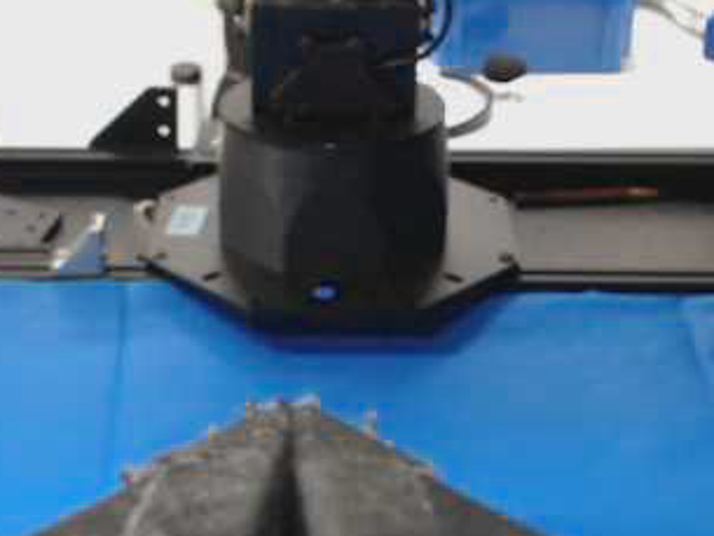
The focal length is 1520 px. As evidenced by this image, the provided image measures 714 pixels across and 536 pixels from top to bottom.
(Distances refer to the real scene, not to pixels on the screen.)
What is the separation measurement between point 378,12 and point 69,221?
0.843 feet

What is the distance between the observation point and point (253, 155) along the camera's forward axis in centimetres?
77.7

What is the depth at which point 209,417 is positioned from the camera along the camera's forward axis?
2.290ft

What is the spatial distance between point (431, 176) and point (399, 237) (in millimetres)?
36

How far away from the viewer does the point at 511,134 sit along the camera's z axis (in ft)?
3.620

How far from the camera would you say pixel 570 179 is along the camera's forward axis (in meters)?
0.951

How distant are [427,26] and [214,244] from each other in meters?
0.165

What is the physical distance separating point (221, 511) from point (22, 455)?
571 millimetres

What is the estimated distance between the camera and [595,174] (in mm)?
949

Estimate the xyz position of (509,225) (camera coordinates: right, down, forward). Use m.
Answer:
(0.085, -0.023, 0.856)

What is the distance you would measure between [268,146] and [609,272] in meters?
0.206

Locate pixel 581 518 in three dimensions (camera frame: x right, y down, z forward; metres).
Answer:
(0.094, 0.105, 0.635)

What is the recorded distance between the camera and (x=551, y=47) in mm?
1854

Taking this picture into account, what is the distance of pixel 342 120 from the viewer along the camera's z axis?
77.8cm

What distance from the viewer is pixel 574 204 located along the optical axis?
3.054 ft

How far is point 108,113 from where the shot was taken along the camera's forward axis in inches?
44.95

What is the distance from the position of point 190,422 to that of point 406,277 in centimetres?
15.7

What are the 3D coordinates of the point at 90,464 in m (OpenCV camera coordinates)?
(-0.117, 0.086, 0.662)
